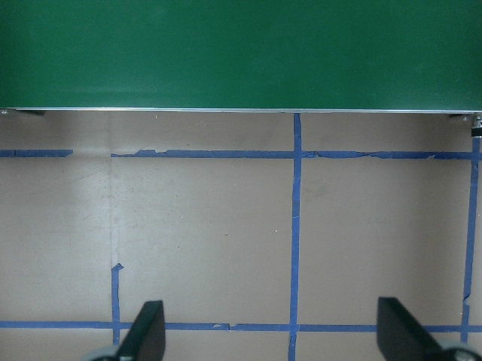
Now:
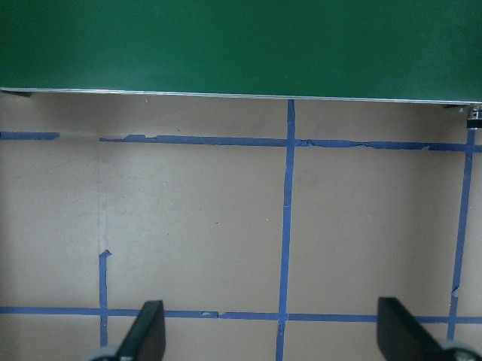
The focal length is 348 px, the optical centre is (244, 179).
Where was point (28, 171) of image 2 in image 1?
[42, 188]
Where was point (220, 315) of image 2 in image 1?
[231, 327]
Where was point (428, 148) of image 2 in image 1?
[434, 157]
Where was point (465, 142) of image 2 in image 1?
[470, 150]
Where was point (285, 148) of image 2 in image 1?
[292, 160]
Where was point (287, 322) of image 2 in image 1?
[298, 333]
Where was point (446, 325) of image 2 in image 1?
[458, 334]
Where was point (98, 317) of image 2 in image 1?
[110, 330]
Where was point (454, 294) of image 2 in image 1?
[466, 302]
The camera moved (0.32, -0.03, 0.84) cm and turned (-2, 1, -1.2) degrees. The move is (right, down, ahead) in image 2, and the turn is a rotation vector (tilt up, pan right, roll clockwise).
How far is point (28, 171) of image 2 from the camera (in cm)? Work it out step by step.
Same point in image 1: (42, 188)
Lens distortion: small
With the camera's turn undone = (42, 188) rotated by (2, -1, 1.2) degrees = (34, 172)
Shift in x = 34 - 28 = 6 px, too small to triangulate
Estimated depth ~ 45.9 cm
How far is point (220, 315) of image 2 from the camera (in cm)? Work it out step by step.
Same point in image 1: (231, 327)
Lens distortion: small
With the camera's turn undone = (231, 327) rotated by (2, -1, 1.2) degrees = (222, 313)
Shift in x = 222 - 220 = 2 px, too small to triangulate
Estimated depth ~ 48.2 cm
